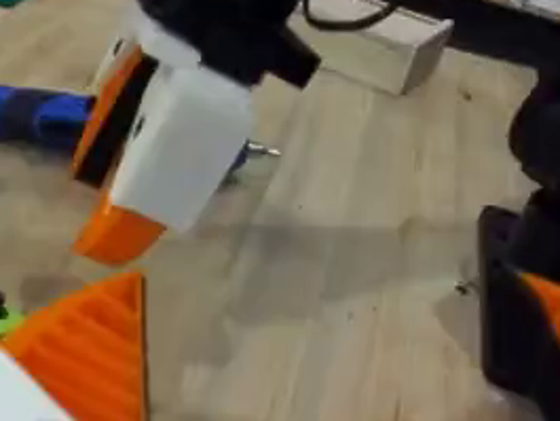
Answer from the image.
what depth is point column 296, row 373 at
From where the picture was taken, point column 296, row 373 is about 41.8 cm away.
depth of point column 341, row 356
Looking through the camera, point column 341, row 356 is about 44.0 cm away.
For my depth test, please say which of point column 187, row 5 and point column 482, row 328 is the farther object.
Given point column 187, row 5 and point column 482, row 328, the farther one from the lens is point column 482, row 328.
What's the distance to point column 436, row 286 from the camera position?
Point column 436, row 286 has a depth from the camera of 52.6 cm.
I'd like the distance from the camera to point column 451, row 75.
Point column 451, row 75 sits 89.3 cm from the camera.
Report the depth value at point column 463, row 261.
The picture puts point column 463, row 261 at a depth of 56.1 cm.
